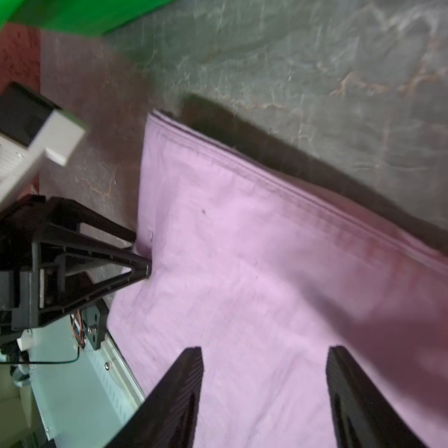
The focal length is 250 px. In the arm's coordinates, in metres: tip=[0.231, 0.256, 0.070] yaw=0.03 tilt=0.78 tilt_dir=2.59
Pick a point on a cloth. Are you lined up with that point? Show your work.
Cloth: at (294, 252)
Going straight down, the gripper lands at: (310, 327)
Error right in the picture ≈ -0.009 m
Error up in the picture ≈ 0.033 m
Picture right, in the arm's axes = (cos(yaw), sin(yaw)) = (cos(0.03), sin(0.03)) = (1.000, 0.030)
Picture up, in the arm's axes = (-sin(yaw), cos(yaw)) = (-0.030, 1.000)
Move = error right * picture right + error up * picture up = -0.009 * (1.000, 0.030) + 0.033 * (-0.030, 1.000) = (-0.010, 0.033) m
New position = tip + move = (0.231, 0.256) + (-0.010, 0.033) = (0.221, 0.289) m
Distance to move = sqrt((-0.010)^2 + 0.033^2) = 0.034 m
Lined up (within 0.02 m)? 0.034 >= 0.02, so no
